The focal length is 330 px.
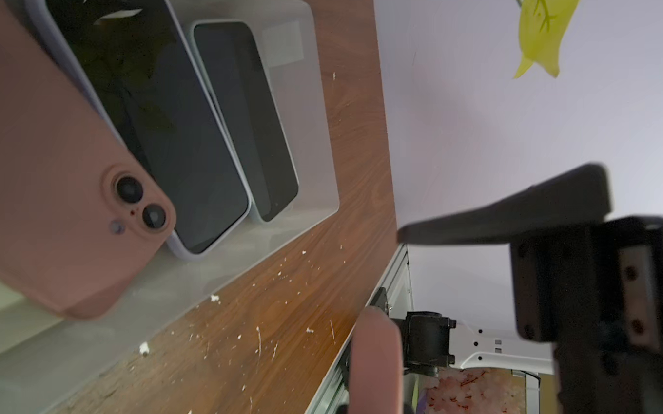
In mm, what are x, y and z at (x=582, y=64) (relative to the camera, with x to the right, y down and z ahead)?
(441, -234, 537)

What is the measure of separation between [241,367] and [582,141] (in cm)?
65.8

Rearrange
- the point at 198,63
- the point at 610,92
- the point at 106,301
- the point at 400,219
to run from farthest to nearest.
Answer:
the point at 400,219, the point at 610,92, the point at 198,63, the point at 106,301

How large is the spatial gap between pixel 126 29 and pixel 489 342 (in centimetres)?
49.4

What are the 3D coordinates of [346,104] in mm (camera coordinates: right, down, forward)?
(27, -146, 512)

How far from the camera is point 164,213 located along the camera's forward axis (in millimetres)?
202

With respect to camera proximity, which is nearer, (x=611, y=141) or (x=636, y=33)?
(x=636, y=33)

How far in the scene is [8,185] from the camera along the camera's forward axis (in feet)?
0.484

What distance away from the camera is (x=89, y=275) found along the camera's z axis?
17.2cm

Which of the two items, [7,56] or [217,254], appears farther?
[217,254]

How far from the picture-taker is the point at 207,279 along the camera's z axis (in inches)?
9.22

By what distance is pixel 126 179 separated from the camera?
0.607 feet

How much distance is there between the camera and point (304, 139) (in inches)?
12.94

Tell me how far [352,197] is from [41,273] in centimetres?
39.8

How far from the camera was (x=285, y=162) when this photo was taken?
1.070 feet

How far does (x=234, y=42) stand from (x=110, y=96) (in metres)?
0.117

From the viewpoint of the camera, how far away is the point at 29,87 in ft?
0.501

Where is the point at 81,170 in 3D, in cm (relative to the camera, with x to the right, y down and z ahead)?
(-11.7, -1.6, 16.8)

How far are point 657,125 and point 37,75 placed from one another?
0.778 m

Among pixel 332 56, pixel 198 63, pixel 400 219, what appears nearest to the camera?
pixel 198 63

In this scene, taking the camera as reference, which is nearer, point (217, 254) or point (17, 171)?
point (17, 171)

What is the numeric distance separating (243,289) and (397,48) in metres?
0.566

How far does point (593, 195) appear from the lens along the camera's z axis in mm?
116
